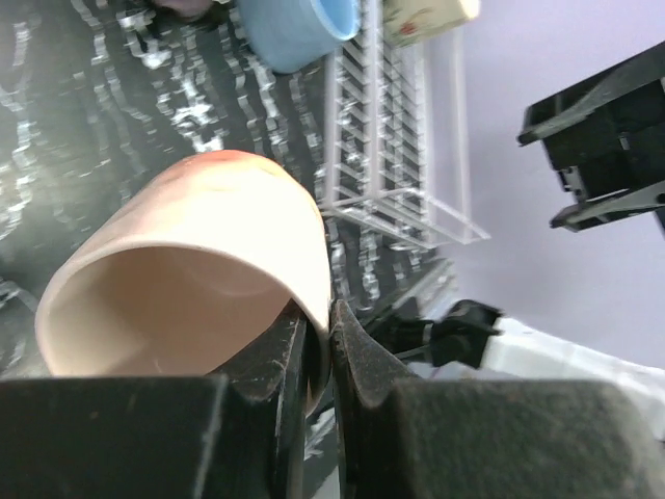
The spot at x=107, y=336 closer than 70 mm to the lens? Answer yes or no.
no
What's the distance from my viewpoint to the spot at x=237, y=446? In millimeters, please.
~39 mm
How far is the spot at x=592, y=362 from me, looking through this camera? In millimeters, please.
~463 mm
